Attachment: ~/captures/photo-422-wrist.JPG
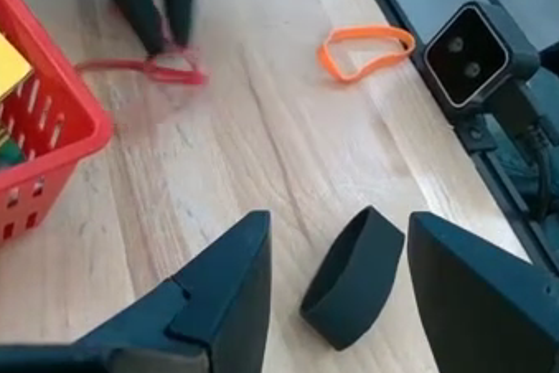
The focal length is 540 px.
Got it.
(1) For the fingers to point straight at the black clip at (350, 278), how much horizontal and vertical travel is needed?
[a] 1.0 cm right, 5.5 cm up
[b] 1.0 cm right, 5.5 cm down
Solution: b
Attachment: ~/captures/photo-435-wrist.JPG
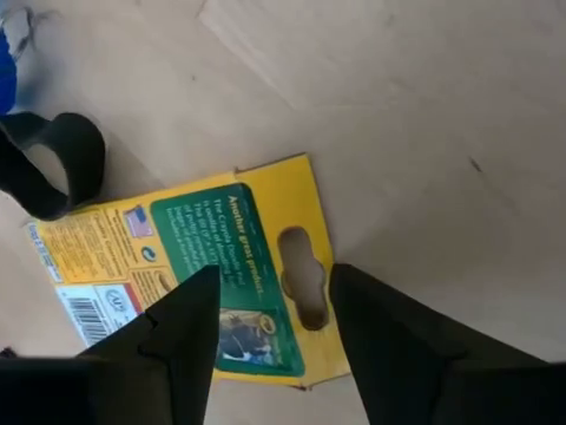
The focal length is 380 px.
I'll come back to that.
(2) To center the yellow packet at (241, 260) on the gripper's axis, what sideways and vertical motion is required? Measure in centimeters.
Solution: 1.0 cm left, 0.4 cm up
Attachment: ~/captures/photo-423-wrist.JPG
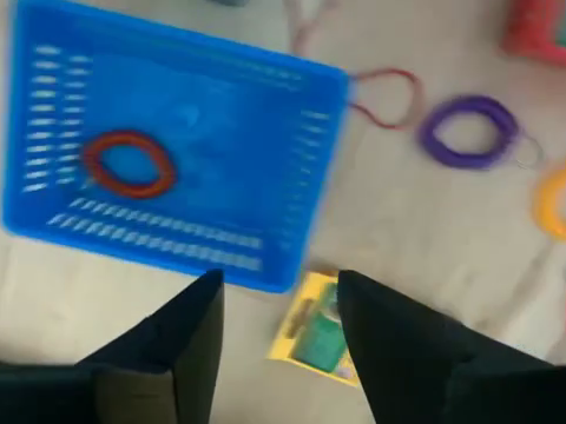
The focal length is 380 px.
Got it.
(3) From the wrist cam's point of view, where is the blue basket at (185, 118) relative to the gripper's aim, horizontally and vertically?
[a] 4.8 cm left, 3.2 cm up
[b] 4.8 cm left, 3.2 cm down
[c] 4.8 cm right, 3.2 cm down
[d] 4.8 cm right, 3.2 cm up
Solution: a
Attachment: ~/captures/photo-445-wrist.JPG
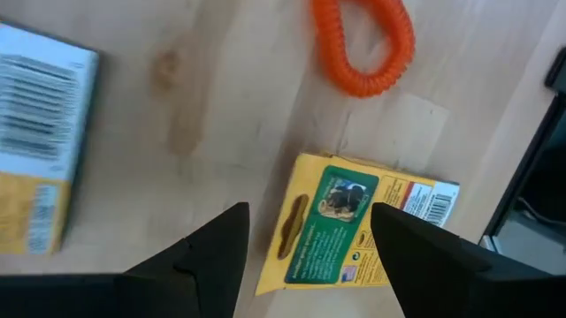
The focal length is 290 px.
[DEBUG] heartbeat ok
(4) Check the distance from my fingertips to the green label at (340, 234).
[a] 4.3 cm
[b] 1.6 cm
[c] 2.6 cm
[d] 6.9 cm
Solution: a
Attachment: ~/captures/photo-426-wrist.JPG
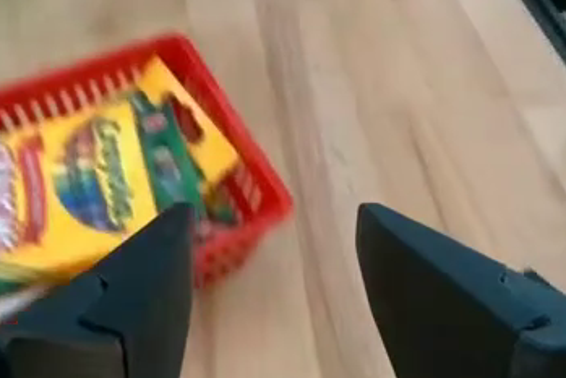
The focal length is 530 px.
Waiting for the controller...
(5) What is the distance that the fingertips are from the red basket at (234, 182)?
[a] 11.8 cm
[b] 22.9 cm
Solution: a
